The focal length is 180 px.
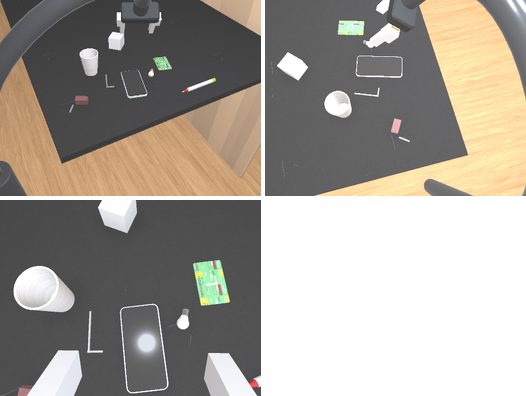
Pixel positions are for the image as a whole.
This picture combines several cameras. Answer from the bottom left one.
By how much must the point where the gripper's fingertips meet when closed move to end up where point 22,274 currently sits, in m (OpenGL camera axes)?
(-0.170, 0.075, -0.173)

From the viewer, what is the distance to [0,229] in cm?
41.5

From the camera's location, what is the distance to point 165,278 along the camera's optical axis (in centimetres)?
35.5

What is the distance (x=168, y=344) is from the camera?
12.83 inches

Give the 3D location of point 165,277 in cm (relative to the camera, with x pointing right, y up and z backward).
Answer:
(6.9, 4.0, -35.5)

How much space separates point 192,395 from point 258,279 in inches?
9.68

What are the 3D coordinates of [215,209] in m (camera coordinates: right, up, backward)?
(0.180, 0.187, -0.379)

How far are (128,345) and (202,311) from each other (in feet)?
0.493

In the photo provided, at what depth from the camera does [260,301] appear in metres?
0.328

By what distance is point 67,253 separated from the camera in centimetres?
38.7

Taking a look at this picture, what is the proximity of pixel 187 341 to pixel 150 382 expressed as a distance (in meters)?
0.095

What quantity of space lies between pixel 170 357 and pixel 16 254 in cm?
37.2

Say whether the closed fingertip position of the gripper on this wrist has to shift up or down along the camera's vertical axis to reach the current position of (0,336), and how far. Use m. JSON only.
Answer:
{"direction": "down", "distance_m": 0.030}

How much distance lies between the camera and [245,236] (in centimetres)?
35.9

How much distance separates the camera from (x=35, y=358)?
1.126ft

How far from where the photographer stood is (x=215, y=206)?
38.1 cm

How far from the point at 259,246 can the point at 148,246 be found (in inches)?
8.68

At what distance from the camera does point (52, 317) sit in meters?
0.358

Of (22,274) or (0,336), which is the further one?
(0,336)

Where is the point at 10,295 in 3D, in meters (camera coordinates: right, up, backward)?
(-0.234, 0.004, -0.376)

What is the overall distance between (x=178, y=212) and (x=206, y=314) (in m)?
0.220
